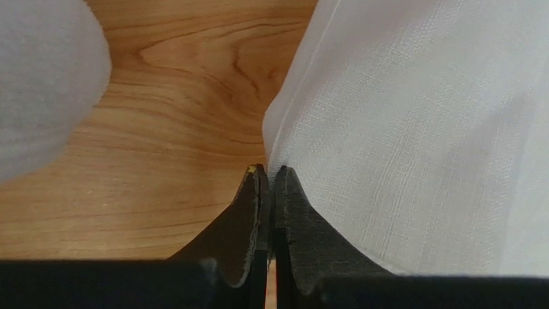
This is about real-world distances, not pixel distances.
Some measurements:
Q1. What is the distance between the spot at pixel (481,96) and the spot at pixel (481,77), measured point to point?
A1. 0.009 m

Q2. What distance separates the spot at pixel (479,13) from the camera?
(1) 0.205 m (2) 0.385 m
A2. 1

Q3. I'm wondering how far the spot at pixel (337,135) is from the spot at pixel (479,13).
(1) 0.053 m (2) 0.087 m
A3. 2

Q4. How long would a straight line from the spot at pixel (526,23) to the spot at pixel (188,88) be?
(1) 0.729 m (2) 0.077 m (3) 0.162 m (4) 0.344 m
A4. 3

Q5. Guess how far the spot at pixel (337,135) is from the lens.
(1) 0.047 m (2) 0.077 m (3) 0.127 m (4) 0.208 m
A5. 4

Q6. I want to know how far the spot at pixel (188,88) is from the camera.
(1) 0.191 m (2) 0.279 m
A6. 1

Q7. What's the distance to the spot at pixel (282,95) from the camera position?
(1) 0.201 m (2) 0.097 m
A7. 1

